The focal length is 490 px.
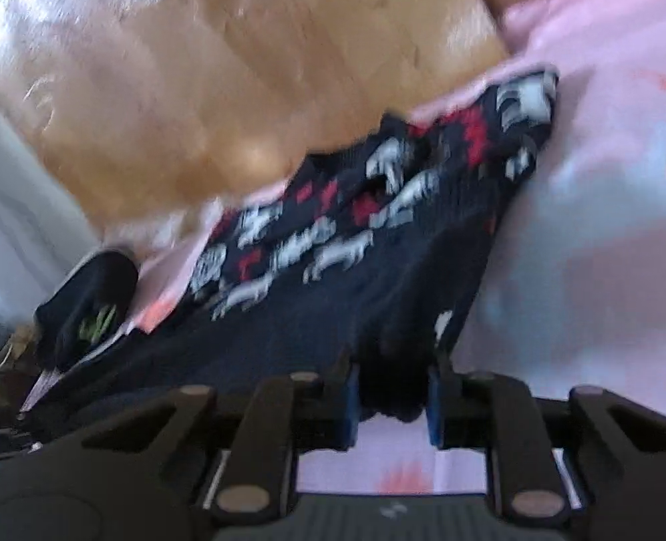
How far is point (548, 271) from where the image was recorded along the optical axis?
0.742 feet

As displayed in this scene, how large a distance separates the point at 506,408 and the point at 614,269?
0.152 meters

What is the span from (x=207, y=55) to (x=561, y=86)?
17.19 inches

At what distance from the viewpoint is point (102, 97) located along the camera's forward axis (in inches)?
25.89

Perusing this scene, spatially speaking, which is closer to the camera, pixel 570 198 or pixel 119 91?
pixel 570 198

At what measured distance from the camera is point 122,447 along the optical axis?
0.072m

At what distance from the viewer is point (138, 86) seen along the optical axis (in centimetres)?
63.4

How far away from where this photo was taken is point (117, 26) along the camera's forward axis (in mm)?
579

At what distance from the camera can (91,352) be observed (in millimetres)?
619

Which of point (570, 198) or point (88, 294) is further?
point (88, 294)

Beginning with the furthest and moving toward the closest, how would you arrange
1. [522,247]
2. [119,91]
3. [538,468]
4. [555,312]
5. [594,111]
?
[119,91] > [594,111] > [522,247] > [555,312] > [538,468]

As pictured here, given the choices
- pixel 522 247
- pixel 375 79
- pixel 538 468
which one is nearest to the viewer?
pixel 538 468

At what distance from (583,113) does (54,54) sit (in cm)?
72.5

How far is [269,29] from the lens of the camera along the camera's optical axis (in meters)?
0.545

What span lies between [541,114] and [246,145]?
0.436m

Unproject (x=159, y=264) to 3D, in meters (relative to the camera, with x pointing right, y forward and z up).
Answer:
(-0.282, 0.775, 0.008)

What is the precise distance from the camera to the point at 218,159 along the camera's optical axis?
2.243ft

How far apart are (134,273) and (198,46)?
1.211ft

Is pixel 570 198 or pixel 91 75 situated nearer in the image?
pixel 570 198

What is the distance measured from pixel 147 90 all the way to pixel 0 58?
0.334m

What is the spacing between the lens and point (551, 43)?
0.438 m

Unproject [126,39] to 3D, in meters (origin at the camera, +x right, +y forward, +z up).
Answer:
(-0.293, 0.590, 0.310)

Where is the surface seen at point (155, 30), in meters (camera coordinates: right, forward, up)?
(-0.244, 0.574, 0.311)
